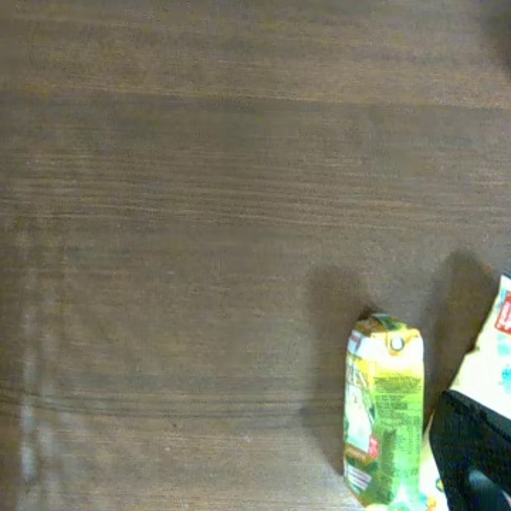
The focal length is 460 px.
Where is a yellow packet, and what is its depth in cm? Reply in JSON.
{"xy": [385, 364], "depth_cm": 33.3}
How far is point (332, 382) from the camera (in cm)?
38.5
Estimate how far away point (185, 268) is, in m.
0.387
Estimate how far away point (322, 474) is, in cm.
38.2
